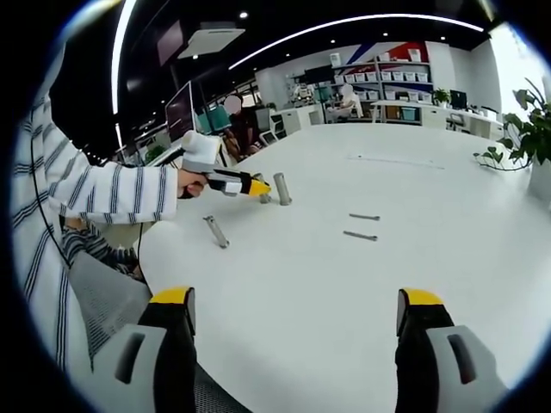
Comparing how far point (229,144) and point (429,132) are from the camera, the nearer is point (429,132).
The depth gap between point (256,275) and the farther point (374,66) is 307.3 cm.
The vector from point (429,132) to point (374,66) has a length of 470.9 cm.
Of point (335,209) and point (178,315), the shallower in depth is point (178,315).
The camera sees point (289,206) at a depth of 36.5 cm.
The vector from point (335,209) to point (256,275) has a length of 17.7 cm.
